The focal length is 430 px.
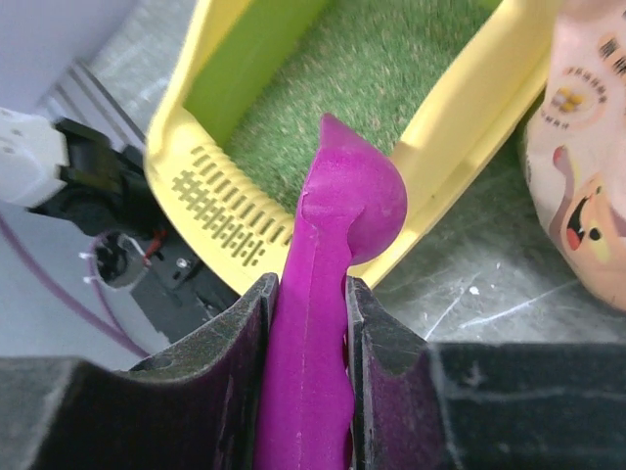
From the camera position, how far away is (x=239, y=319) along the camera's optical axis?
0.105 m

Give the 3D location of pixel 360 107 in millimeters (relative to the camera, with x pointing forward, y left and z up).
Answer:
(414, -47, 125)

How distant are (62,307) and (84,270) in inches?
2.18

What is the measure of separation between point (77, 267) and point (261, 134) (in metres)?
0.295

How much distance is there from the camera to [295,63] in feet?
1.516

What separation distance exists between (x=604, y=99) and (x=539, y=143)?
2.12 inches

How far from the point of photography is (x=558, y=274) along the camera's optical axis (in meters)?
0.333

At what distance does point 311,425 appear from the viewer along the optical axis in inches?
3.79

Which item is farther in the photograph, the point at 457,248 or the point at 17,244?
the point at 17,244

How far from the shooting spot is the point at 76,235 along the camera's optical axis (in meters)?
0.558

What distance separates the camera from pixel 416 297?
1.227ft

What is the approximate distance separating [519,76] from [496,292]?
17.0 centimetres

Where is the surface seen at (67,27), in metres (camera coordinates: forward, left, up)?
(0.597, 0.339, 0.287)

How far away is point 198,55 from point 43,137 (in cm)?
14.8

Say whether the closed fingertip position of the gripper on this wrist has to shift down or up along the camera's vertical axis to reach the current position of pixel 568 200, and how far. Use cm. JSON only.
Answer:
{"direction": "up", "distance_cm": 4.0}

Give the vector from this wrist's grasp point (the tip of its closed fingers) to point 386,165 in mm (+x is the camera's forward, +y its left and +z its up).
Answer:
(35, -32, 48)

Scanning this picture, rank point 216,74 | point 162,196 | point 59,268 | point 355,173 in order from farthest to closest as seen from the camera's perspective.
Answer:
1. point 59,268
2. point 216,74
3. point 162,196
4. point 355,173

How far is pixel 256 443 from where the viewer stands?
0.313 feet

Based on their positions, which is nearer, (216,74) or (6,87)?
(216,74)

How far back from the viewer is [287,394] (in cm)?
10.2

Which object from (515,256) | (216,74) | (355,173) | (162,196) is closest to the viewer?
(355,173)

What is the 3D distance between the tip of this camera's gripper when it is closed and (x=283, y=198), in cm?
28.5

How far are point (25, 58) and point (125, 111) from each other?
0.162 m

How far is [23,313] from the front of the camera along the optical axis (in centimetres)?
56.8

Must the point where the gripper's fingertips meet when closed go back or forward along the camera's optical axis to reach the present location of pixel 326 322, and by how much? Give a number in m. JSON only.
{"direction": "back", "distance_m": 0.029}

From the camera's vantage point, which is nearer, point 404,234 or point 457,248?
point 404,234

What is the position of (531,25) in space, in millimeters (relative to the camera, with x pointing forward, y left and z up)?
(258, -138, 131)
